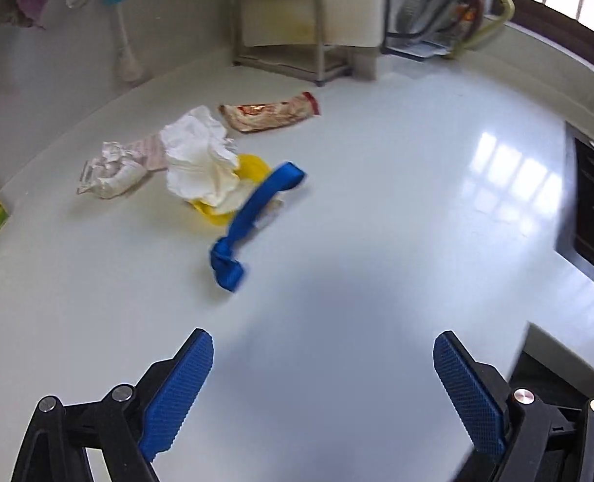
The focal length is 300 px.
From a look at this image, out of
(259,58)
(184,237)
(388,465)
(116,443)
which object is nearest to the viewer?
(116,443)

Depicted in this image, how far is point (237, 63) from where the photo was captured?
1.628 feet

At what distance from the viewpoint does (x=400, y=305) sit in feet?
0.626

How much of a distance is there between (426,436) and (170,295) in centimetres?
19.7

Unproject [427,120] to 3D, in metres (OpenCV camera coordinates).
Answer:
(0.167, -0.159, 0.341)

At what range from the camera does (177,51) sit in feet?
1.358

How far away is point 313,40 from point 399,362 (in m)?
0.413

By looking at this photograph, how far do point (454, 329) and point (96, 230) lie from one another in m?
0.328

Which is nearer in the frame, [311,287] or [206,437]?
[206,437]

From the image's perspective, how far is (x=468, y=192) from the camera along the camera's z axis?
256mm

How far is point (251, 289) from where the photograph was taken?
206mm

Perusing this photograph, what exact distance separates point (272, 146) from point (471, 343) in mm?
265

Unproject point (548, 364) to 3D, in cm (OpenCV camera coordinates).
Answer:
(21.4, 10.6, 17.2)

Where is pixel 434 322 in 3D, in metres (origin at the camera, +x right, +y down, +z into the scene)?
(0.091, 0.055, 0.181)

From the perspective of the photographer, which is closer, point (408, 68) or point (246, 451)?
point (246, 451)

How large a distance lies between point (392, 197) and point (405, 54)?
30.2cm

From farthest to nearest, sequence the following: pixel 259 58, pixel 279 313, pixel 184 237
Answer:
pixel 259 58
pixel 184 237
pixel 279 313

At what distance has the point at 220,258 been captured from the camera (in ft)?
0.664

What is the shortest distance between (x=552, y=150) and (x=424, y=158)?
255 millimetres

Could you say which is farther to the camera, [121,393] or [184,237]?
[184,237]

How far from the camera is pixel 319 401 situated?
0.513 feet

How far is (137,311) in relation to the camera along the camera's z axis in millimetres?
199

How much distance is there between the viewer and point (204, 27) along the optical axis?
1.376 feet
